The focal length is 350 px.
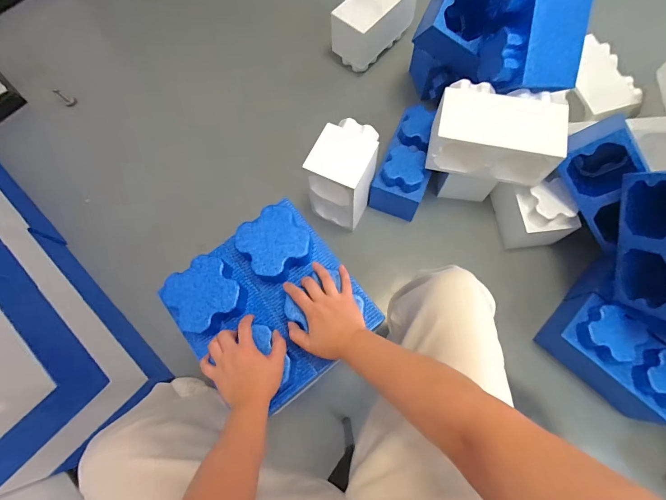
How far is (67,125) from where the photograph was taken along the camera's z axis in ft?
4.721

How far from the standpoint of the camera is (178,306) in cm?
58.5

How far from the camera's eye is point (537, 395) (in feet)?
3.483

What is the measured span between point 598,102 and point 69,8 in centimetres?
205.1

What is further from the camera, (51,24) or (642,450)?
(51,24)

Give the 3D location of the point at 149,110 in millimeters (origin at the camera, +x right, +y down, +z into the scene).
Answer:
(-920, -701, 1747)

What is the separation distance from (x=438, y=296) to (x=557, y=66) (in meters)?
0.710

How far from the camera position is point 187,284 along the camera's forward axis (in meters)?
0.599

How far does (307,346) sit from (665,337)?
0.895 meters

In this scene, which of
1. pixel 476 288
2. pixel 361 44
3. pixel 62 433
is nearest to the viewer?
pixel 476 288

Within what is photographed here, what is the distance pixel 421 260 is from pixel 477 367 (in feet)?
2.462

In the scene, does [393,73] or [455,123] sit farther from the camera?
[393,73]

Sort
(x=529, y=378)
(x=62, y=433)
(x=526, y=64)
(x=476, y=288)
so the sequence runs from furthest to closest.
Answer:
1. (x=529, y=378)
2. (x=526, y=64)
3. (x=62, y=433)
4. (x=476, y=288)

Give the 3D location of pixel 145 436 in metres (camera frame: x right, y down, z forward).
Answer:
(-0.287, 0.286, 0.534)

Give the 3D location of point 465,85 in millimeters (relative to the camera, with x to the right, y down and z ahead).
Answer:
(343, -424, 901)

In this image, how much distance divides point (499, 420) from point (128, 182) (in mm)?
1638

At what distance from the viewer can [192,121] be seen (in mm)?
1829

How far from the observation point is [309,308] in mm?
540

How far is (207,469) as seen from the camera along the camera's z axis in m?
0.356

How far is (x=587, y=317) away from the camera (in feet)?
2.884

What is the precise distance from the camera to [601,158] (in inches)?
37.64

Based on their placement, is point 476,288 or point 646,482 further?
point 646,482

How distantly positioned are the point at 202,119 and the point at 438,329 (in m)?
1.705
